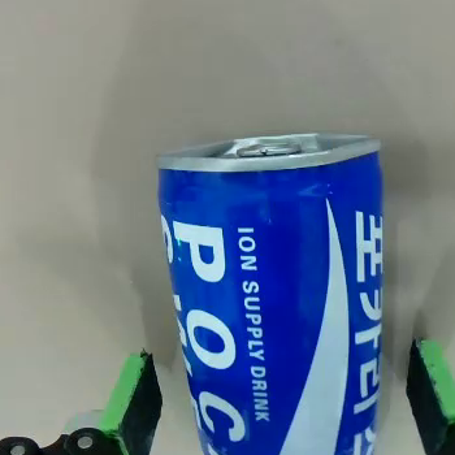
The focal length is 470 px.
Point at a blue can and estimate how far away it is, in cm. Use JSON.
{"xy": [272, 220], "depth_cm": 9.1}
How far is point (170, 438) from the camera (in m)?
0.17
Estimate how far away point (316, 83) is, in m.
0.14
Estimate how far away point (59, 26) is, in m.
0.14
